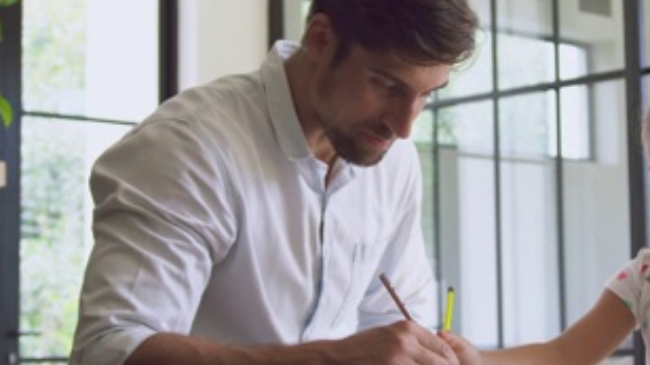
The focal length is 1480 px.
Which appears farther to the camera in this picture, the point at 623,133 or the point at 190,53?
the point at 190,53

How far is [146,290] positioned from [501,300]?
2876mm

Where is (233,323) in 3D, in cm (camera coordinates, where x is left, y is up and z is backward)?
(11, -18, -187)

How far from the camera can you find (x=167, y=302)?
5.48ft

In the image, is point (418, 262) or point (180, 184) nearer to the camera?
point (180, 184)

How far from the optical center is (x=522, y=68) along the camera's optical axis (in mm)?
4386

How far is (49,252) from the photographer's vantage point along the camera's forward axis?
181 inches

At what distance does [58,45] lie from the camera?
471cm

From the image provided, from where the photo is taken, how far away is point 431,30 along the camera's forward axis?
5.87ft

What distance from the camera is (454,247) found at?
180 inches

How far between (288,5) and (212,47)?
0.33 metres

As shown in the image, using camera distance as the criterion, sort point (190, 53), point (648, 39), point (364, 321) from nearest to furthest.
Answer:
point (364, 321)
point (648, 39)
point (190, 53)

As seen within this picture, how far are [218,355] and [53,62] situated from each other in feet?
10.8

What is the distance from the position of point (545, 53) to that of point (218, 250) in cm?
267

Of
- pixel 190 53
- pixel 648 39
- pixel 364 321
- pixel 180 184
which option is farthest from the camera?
pixel 190 53

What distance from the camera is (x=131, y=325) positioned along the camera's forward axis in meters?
1.62

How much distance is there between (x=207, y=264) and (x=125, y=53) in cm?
324

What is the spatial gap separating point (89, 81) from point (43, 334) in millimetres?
822

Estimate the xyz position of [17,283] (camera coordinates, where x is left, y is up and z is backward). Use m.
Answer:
(0.91, -0.30, -4.47)

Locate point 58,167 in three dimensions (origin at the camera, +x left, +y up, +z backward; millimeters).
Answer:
(828, 46, -4662)

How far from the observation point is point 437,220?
462 cm

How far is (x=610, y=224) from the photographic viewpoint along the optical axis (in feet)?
13.4
